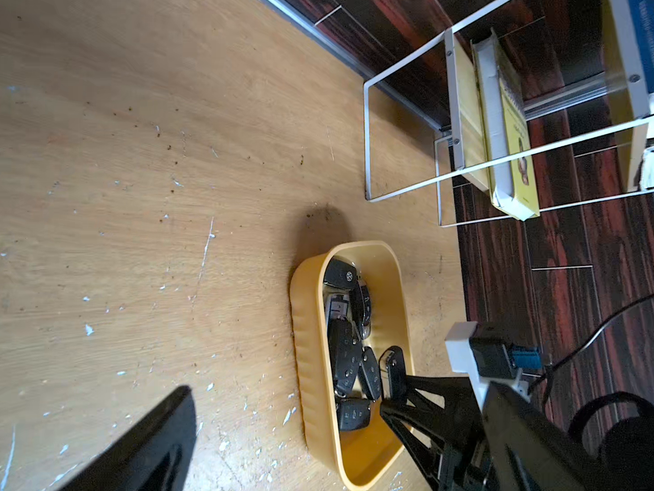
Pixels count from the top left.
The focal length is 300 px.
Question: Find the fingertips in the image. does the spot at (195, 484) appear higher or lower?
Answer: The spot at (195, 484) is lower in the image.

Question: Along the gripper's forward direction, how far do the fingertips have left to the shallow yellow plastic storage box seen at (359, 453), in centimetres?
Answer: Measured along the approach axis, the fingertips are short of the shallow yellow plastic storage box seen at (359, 453) by 14.7 centimetres.

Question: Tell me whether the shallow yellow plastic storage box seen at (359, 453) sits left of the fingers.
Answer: no

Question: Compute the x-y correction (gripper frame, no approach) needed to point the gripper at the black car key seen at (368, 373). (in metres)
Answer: In the end effector's frame, pointing the fingers straight at the black car key seen at (368, 373) calls for a shift of 0.045 metres to the right and 0.267 metres down.

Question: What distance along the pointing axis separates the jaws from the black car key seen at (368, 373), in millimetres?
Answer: Ignoring sideways offset, the black car key seen at (368, 373) is ahead of the fingertips along the tool axis by 224 millimetres.

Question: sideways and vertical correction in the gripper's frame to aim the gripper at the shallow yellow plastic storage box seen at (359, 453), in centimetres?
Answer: To line the gripper up with the shallow yellow plastic storage box seen at (359, 453) in its own frame, it should move 2.8 centimetres to the right and 30.3 centimetres down.

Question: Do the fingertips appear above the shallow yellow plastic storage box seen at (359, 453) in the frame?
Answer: Yes.

